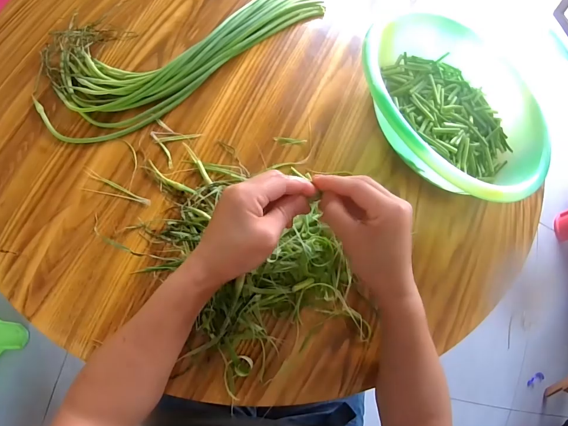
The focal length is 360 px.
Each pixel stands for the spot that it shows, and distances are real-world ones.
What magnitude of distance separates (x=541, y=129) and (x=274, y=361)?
1.561 ft

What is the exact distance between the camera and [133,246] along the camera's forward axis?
0.37 meters

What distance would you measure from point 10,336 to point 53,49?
0.78 metres

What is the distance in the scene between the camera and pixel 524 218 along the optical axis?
1.524 ft

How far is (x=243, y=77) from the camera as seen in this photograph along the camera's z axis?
0.47 meters

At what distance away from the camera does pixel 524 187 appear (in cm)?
35.9

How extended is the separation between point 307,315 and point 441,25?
446 mm

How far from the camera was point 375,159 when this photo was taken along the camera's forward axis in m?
0.45

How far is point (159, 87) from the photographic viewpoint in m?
0.42

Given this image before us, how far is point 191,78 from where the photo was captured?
0.44 metres

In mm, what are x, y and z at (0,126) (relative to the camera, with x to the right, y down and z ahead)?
(-405, -134, 397)

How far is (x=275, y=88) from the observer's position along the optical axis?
1.527 feet

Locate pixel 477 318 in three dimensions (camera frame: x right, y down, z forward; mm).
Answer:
(255, 131, 405)

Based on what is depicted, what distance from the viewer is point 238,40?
18.26 inches

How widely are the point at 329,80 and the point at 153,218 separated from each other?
302 mm

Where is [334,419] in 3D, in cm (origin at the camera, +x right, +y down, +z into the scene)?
(8.8, 30.8, 48.2)
